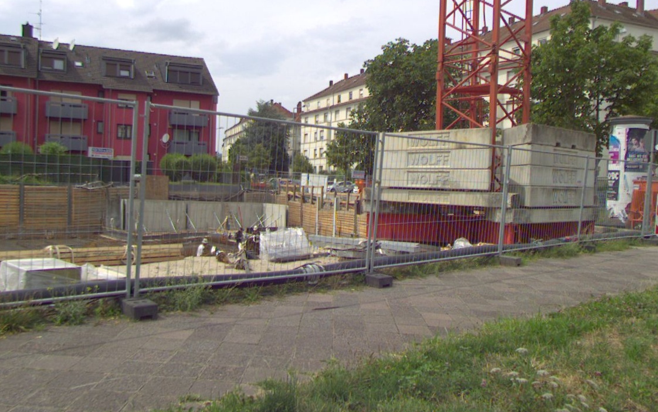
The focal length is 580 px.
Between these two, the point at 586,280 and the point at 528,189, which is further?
the point at 528,189

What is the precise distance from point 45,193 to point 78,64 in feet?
66.0

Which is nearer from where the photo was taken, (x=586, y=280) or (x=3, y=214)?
(x=586, y=280)

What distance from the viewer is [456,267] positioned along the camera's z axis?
364 inches

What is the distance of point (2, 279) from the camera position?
645 centimetres

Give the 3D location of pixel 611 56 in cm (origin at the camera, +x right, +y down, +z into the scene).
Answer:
(1170, -601, 2493)

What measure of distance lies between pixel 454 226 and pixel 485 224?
927mm

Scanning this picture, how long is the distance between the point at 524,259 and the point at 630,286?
2.29 metres

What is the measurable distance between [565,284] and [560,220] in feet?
35.2

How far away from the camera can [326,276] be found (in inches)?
307

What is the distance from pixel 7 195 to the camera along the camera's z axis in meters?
35.7

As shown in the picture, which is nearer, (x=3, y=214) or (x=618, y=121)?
(x=618, y=121)

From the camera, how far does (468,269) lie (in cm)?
911

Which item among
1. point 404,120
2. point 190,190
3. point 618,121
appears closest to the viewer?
point 618,121

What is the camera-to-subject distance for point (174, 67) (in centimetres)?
5569

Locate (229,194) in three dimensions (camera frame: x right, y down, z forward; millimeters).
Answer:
(-8429, -936, 48368)

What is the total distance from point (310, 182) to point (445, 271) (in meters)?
41.4

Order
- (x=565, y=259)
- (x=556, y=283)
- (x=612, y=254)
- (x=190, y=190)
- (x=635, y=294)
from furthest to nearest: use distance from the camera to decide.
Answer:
(x=190, y=190)
(x=612, y=254)
(x=565, y=259)
(x=556, y=283)
(x=635, y=294)

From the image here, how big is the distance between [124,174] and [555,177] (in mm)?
34893

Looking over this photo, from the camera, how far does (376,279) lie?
7.73m

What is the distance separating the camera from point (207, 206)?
46.4 metres

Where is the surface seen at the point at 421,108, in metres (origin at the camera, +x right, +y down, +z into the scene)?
(5.64, -5.74, 35.97)

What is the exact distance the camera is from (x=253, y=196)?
164 ft
